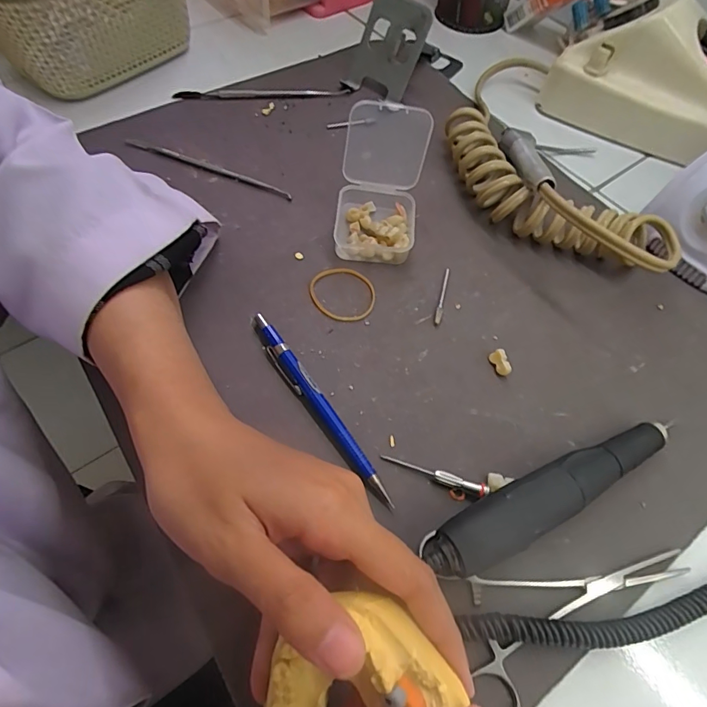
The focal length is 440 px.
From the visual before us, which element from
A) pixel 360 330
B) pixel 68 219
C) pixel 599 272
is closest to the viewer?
pixel 68 219

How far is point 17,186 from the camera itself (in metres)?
0.216

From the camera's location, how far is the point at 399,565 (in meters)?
0.156

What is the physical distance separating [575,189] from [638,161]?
0.070m

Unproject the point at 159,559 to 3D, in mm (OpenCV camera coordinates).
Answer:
(-170, 180, 381)

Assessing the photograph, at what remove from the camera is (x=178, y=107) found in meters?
0.383

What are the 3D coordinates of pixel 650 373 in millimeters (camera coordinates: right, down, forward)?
(191, 13, 280)

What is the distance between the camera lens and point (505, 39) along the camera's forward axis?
47.4cm

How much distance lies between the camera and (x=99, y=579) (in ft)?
1.009

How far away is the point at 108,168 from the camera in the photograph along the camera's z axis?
0.243 metres

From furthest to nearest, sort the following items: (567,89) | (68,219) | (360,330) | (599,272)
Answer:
(567,89) → (599,272) → (360,330) → (68,219)

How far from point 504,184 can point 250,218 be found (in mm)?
187

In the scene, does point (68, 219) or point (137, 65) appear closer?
point (68, 219)

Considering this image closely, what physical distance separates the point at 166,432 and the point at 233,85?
34.8 centimetres

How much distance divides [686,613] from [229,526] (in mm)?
221

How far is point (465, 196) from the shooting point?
0.343m

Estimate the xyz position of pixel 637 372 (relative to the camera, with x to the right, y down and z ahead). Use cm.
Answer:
(18.3, 1.2, 28.0)

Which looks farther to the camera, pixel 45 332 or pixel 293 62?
pixel 293 62

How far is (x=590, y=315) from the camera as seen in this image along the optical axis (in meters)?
0.298

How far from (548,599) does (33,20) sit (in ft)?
1.652

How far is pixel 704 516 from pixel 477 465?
0.125 metres

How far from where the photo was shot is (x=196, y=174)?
345mm
